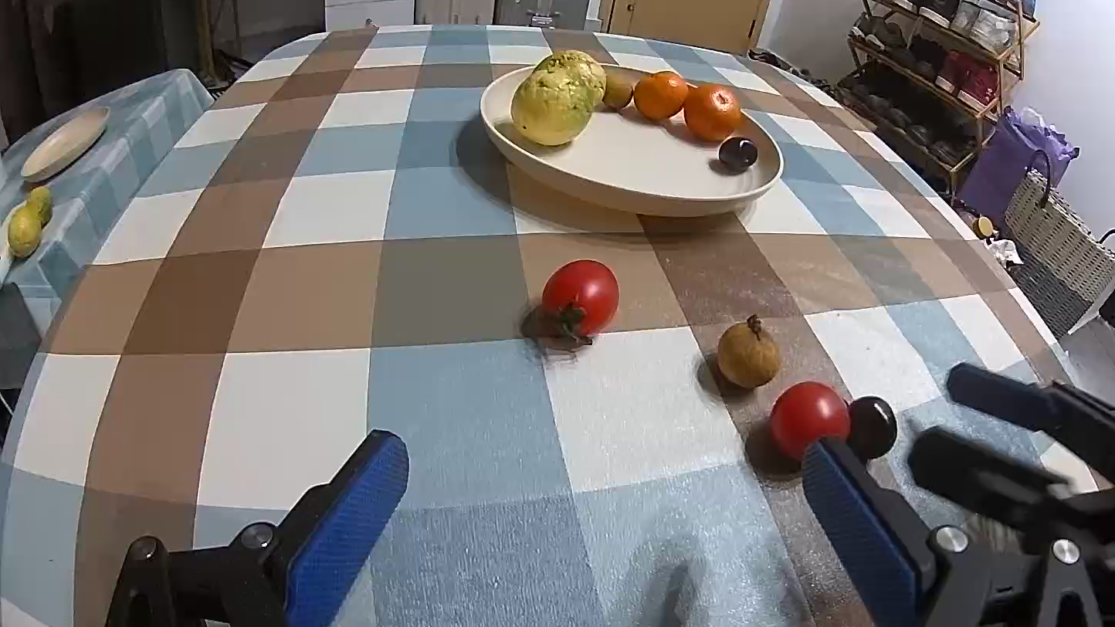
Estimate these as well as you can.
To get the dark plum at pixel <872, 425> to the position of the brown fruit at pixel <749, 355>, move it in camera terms 5.0 cm to the left, 2.8 cm up and 1.4 cm forward.
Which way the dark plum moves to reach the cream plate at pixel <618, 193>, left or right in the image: left.
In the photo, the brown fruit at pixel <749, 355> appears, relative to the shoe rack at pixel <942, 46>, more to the left.
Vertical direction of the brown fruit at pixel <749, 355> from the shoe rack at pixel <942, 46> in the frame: down
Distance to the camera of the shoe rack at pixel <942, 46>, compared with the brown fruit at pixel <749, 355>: farther.
